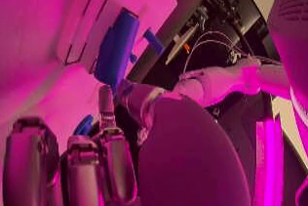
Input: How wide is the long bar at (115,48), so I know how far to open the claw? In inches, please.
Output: about 1.2 inches
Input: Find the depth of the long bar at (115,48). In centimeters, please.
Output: about 11.5 centimeters
